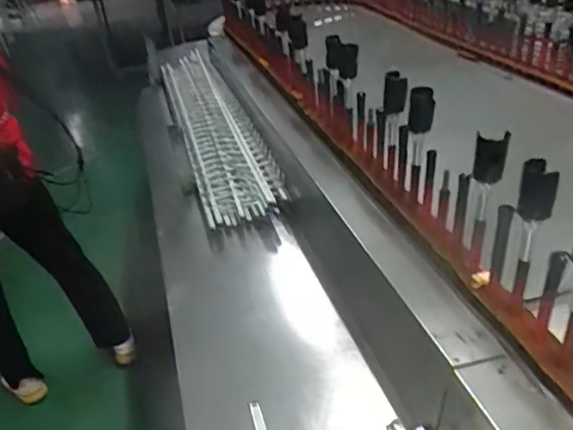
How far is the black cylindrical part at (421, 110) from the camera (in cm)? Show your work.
Opposite edges: (423, 86), (419, 134)
Physical span: about 8.4 cm
Span in the image = sqrt((423 - 419)^2 + (134 - 86)^2) = 48 px
Focal length: about 560 px
Distance = focal length * physical span / span in the image = 560 * 8.4 / 48 = 98.0 cm
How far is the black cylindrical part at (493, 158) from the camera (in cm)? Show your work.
Opposite edges: (509, 132), (477, 181)
Physical span: about 8.3 cm
Span in the image = sqrt((509 - 477)^2 + (181 - 132)^2) = 59 px
Distance = focal length * physical span / span in the image = 560 * 8.3 / 59 = 78.8 cm
